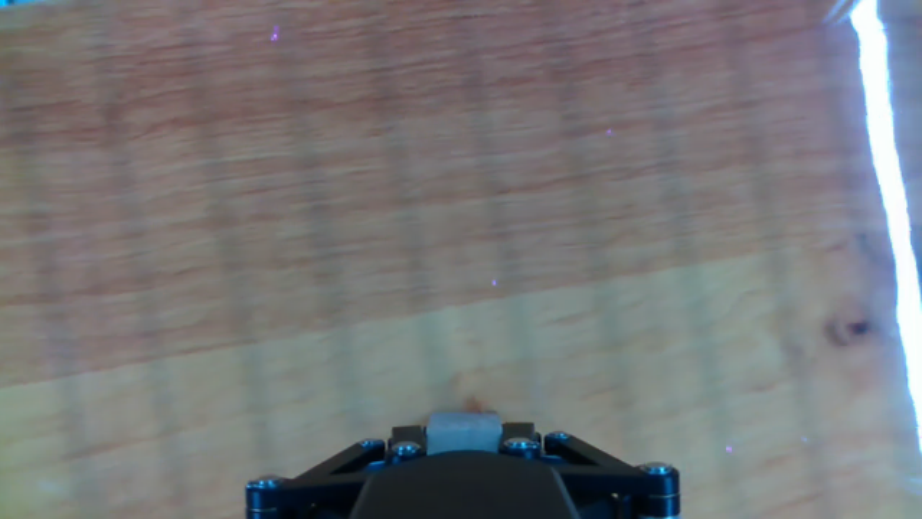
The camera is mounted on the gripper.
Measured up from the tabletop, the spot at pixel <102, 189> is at zero centimetres.
